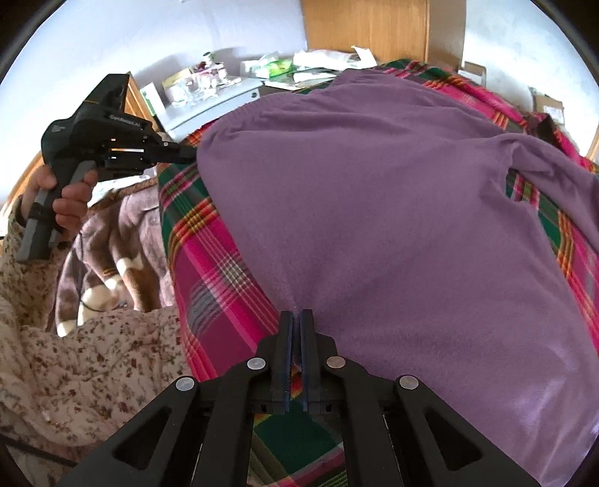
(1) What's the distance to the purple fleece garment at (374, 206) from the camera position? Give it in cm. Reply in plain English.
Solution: The picture puts the purple fleece garment at (374, 206) at a depth of 14.4 centimetres.
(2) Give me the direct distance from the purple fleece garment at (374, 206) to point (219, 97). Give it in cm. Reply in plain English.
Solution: Measured point to point, the purple fleece garment at (374, 206) and point (219, 97) are 86.3 centimetres apart.
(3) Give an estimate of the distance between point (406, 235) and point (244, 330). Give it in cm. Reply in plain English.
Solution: A straight line from point (406, 235) to point (244, 330) would be 11.5 centimetres long.
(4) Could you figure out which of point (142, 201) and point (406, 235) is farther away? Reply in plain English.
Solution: From the camera's viewpoint, the farther of point (142, 201) and point (406, 235) is point (142, 201).
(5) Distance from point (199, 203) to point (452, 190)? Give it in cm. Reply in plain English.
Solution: The 3D distance between point (452, 190) and point (199, 203) comes to 21.3 centimetres.
